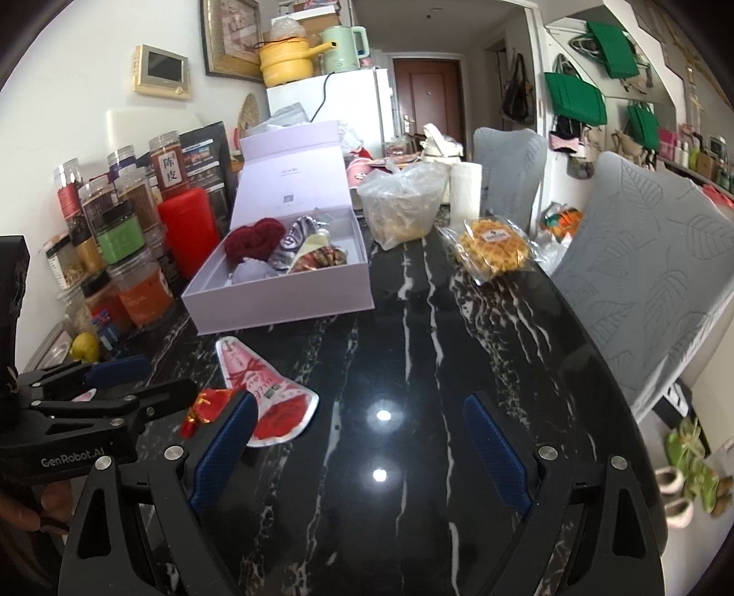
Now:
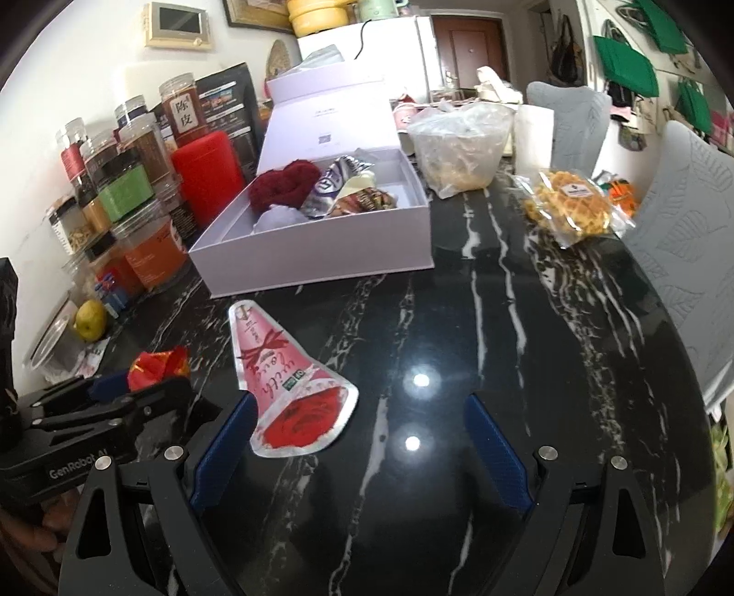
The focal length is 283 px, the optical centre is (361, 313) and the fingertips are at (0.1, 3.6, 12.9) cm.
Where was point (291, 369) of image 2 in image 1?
[269, 383]
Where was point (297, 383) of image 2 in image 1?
[275, 393]
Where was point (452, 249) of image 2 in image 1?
[391, 291]
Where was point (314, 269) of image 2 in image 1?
[281, 312]
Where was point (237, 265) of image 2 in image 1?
[221, 309]
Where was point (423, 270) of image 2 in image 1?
[366, 310]
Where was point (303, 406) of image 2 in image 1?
[279, 408]
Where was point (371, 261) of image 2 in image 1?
[326, 305]
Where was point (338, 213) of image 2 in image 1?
[299, 268]
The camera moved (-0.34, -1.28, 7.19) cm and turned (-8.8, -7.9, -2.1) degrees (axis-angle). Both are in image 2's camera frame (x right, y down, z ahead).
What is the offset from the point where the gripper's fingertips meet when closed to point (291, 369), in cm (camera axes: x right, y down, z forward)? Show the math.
Match in image 1: (269, 383)
Lens distortion: too large to triangulate
Estimated depth ~ 17.3 cm
Right of the camera = (x - centre x) * depth / focal length = (291 - 361) * 17.3 / 283 = -4.3 cm
Down from the camera = (y - centre y) * depth / focal length = (369 - 313) * 17.3 / 283 = 3.4 cm
From the fingertips = (right, down, depth) - fingertips = (-4.3, 3.4, 17.3) - (0.1, 3.6, 12.9) = (-4.4, -0.2, 4.4) cm
Between the fingers? no
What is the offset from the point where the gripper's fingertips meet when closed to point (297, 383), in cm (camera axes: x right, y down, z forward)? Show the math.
Match in image 1: (275, 393)
Lens distortion: too large to triangulate
Estimated depth ~ 16.5 cm
Right of the camera ~ -3.8 cm
Down from the camera ~ 4.3 cm
From the fingertips = (right, down, depth) - fingertips = (-3.8, 4.3, 16.5) - (0.1, 3.6, 12.9) = (-3.9, 0.7, 3.6) cm
Between the fingers? no
